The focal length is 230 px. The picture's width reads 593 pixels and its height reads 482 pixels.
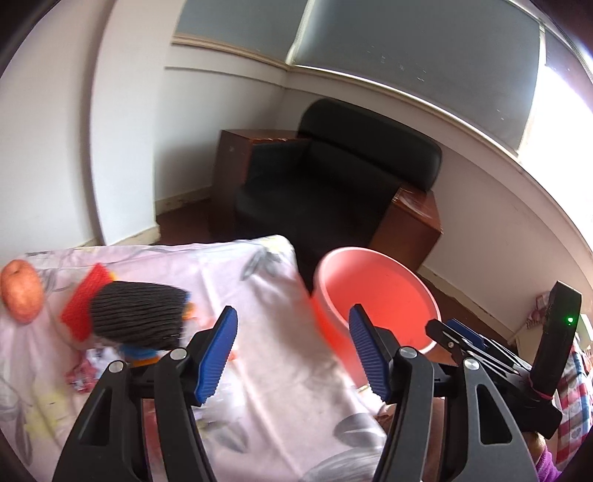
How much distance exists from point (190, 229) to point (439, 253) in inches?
58.04

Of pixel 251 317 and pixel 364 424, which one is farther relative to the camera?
pixel 251 317

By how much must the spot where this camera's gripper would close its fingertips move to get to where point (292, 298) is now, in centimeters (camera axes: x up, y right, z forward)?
(-2.9, -0.3, 17.8)

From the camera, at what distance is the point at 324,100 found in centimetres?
111.1

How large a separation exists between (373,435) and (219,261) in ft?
1.010

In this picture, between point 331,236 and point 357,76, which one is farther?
point 357,76

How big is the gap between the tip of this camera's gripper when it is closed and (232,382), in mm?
102

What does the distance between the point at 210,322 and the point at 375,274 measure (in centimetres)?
31.3

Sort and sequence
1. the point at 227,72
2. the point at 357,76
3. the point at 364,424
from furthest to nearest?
1. the point at 357,76
2. the point at 227,72
3. the point at 364,424

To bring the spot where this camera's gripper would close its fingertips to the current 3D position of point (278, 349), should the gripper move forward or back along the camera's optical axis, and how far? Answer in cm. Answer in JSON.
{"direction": "forward", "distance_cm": 12.2}

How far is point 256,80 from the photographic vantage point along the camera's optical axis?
3.658 feet

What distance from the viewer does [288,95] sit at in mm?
1359

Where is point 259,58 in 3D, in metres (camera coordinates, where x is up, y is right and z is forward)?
(1.126, -0.207, 0.966)

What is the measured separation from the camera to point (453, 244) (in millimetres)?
1157

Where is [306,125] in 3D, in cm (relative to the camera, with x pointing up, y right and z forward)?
(70.3, 6.5, 113.8)

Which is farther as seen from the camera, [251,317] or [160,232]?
[160,232]

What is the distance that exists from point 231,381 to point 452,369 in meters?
0.169

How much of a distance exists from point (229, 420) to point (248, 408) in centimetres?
2.5

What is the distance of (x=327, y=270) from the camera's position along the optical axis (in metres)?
0.364

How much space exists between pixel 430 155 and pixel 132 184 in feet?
4.443

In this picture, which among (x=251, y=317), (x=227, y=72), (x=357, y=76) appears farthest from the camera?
(x=357, y=76)

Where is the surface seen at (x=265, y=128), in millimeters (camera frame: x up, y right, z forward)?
(891, -213, 1472)

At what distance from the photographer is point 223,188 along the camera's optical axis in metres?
0.926

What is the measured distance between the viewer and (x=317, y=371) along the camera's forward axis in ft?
0.777

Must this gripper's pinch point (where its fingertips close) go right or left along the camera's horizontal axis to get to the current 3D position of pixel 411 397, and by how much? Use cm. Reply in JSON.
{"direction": "right", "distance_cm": 3.5}

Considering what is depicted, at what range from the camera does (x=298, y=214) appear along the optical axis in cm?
80.3

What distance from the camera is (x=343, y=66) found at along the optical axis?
1.049 m
